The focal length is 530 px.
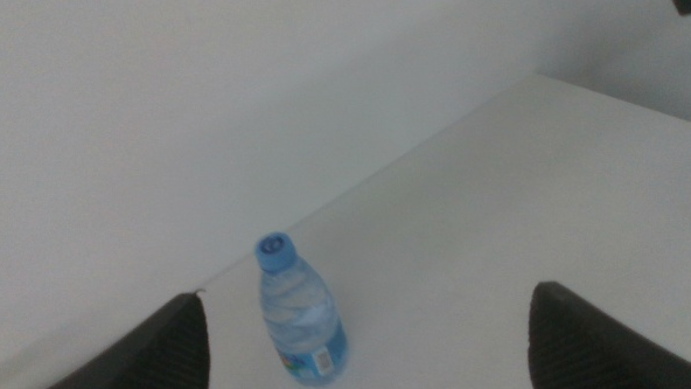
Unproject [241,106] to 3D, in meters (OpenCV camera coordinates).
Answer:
(-0.110, -0.093, 0.561)

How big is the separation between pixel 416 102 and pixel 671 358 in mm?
645

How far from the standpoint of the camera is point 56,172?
0.486 m

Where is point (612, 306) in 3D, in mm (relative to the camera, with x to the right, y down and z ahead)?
(250, 105, 492)

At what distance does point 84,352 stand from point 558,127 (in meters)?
0.644

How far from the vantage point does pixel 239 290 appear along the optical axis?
2.041 ft

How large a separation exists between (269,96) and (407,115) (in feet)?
0.709

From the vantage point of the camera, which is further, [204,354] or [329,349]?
[329,349]

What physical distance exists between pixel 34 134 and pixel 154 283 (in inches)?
8.36

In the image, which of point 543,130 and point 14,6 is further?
point 543,130

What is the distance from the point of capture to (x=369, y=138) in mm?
690

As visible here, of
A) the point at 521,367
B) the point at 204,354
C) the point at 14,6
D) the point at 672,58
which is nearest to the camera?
the point at 204,354

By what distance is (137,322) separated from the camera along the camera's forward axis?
0.613 meters

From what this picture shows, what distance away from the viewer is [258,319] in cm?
58.1

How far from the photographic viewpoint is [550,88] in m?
0.785

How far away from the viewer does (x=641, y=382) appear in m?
0.076

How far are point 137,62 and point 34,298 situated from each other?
256mm

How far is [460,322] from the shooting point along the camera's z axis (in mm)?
517

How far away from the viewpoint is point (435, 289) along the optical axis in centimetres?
55.5

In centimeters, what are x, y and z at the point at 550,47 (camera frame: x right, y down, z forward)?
(32.0, -23.0, 82.2)

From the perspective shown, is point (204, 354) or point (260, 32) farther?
point (260, 32)

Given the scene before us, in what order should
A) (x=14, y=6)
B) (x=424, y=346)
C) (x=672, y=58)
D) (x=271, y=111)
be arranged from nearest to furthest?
(x=14, y=6) < (x=424, y=346) < (x=271, y=111) < (x=672, y=58)

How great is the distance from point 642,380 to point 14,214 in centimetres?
52.9
